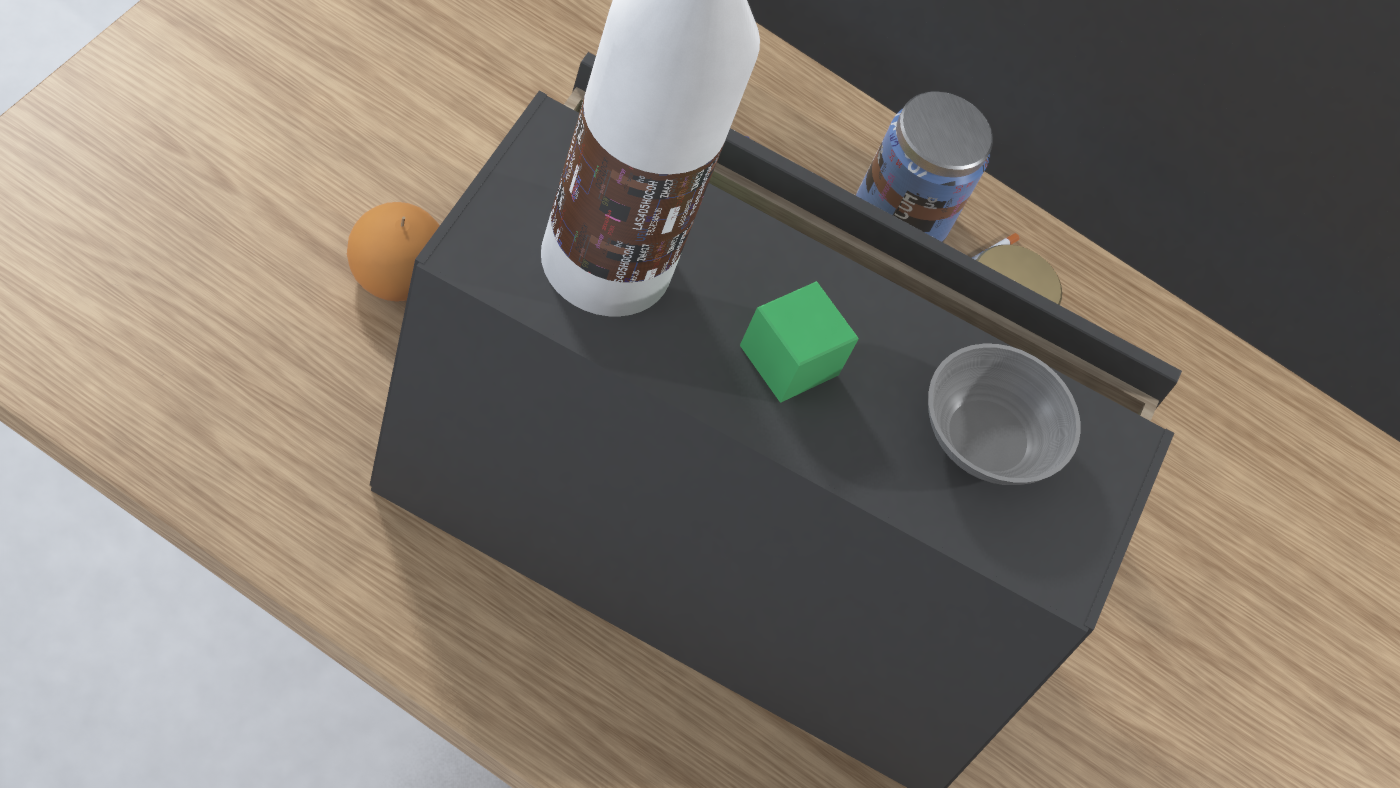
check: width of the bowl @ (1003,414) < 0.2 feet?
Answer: nope
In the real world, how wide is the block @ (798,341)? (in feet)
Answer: 0.2
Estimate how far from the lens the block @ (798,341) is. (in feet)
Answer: 4.3
